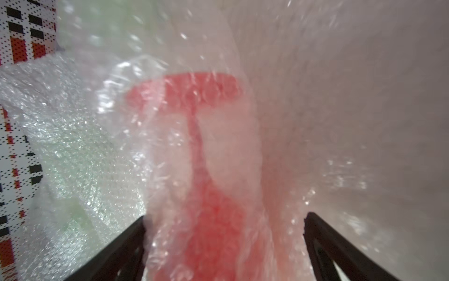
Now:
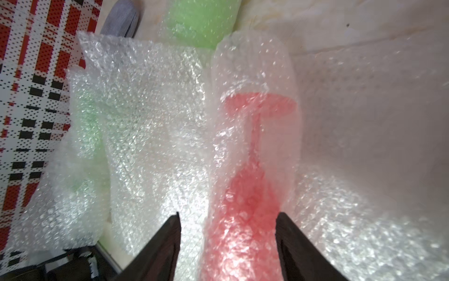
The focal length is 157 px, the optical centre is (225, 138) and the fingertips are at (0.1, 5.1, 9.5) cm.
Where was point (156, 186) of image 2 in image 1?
[125, 217]
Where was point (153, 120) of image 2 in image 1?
[102, 146]
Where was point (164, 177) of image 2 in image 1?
[128, 208]
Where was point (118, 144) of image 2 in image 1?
[78, 180]
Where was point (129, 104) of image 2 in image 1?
[73, 135]
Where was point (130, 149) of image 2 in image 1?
[93, 182]
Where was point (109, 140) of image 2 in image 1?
[68, 179]
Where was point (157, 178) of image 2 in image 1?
[123, 209]
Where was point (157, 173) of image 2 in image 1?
[121, 205]
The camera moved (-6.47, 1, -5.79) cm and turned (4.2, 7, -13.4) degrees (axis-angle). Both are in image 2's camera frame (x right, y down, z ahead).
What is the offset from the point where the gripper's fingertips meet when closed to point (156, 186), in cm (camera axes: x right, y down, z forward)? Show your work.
Same point in image 1: (125, 217)
Lens distortion: small
Corrected for the turn = (125, 217) rotated by (-4.2, -7, 13.4) degrees = (71, 209)
Disparity in x = 71 - 156 = -85 px
Pixels from centre = 71 - 225 = -154 px
Depth = (focal length * move right - pixels from centre * move ahead) / disparity = (157 * (-6.47) - (-154) * (-5.79)) / (-85) = (-1015.79 - 891.66) / (-85) = -1907.45 / (-85) = 22.4 cm
Right of the camera ≈ -10.0 cm
Down from the camera ≈ 6.4 cm
From the fingertips = (right, down, depth) - fingertips = (-10.0, 6.4, 22.4) - (0.1, 5.1, 9.5) = (-10.1, 1.3, 12.9) cm
Would closing now pinch that exact spot? no
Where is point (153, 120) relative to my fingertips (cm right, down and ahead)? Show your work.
Same point in image 1: (102, 146)
Lens distortion: small
Corrected for the turn = (102, 146) rotated by (-4.2, -7, 13.4) degrees = (68, 125)
Disparity in x = 68 - 153 = -85 px
Pixels from centre = 68 - 225 = -157 px
Depth = (focal length * move right - pixels from centre * move ahead) / disparity = (157 * (-6.47) - (-157) * (-5.79)) / (-85) = (-1015.79 - 909.03) / (-85) = -1924.82 / (-85) = 22.6 cm
Right of the camera ≈ -10.5 cm
Down from the camera ≈ -2.4 cm
From the fingertips = (right, down, depth) - fingertips = (-10.5, -2.4, 22.6) - (0.1, 5.1, 9.5) = (-10.6, -7.5, 13.1) cm
Would closing now pinch that exact spot? no
